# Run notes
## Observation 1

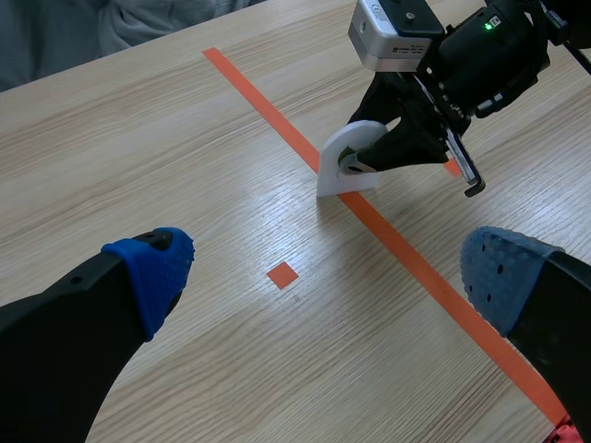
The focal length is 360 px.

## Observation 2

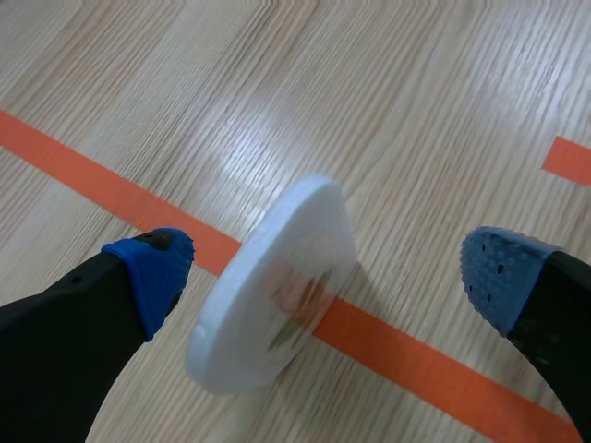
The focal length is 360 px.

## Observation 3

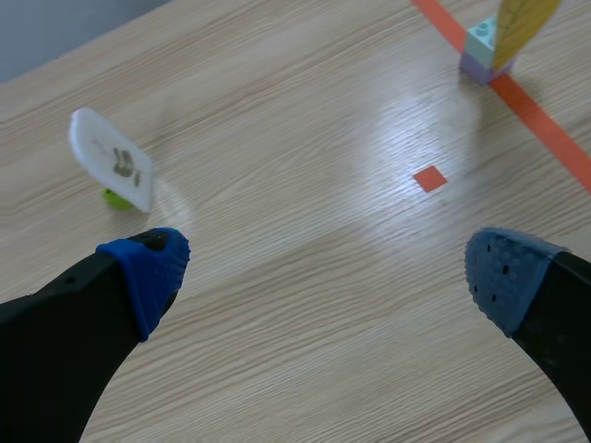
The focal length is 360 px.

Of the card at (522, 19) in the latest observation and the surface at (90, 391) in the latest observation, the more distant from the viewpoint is the card at (522, 19) in the latest observation.
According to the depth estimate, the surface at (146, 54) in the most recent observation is 17.3 inches from the camera.
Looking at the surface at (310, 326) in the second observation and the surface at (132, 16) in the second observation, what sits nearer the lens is the surface at (310, 326) in the second observation.
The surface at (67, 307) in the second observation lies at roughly 2.7 inches from the camera.
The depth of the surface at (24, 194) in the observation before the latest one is 8.8 inches.
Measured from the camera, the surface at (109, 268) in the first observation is 3.2 inches away.
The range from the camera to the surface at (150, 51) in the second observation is 9.3 inches.
